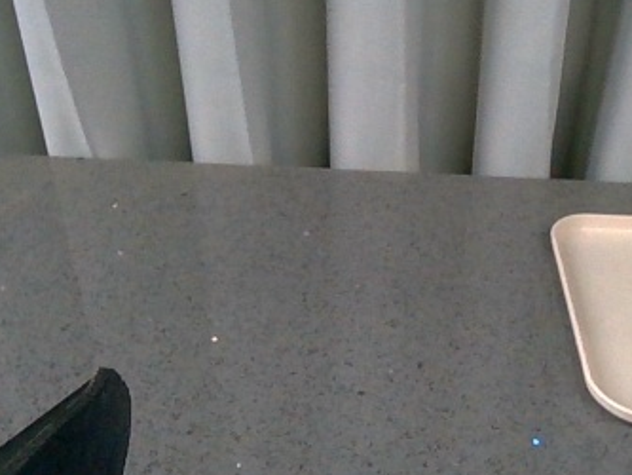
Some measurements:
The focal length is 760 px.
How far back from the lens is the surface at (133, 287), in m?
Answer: The depth is 0.549 m.
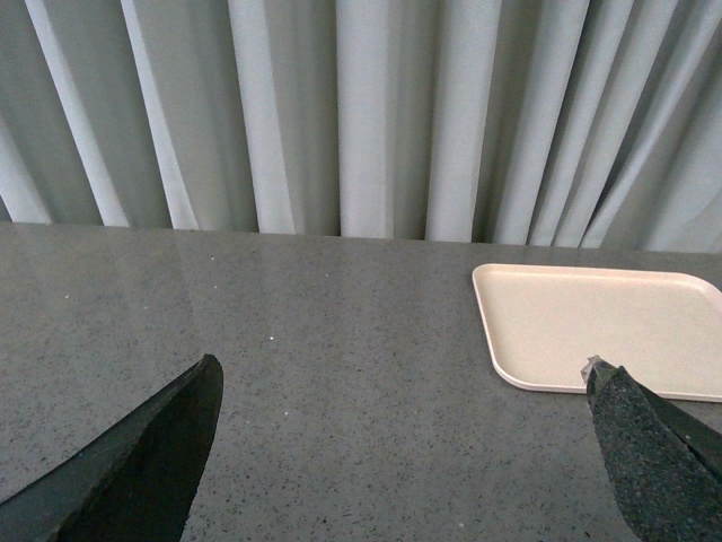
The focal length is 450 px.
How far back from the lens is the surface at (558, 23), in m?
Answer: The depth is 0.506 m.
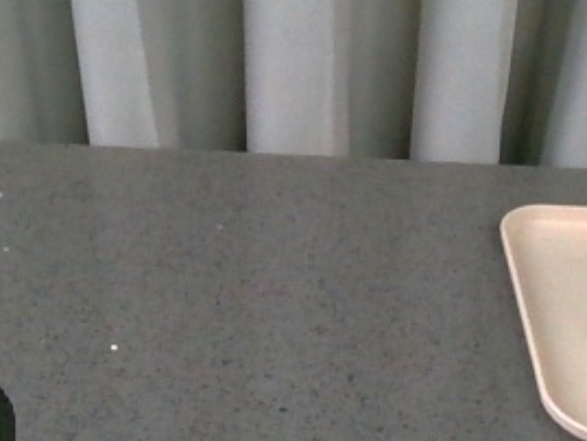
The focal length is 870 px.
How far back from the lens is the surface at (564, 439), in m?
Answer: The depth is 0.430 m.
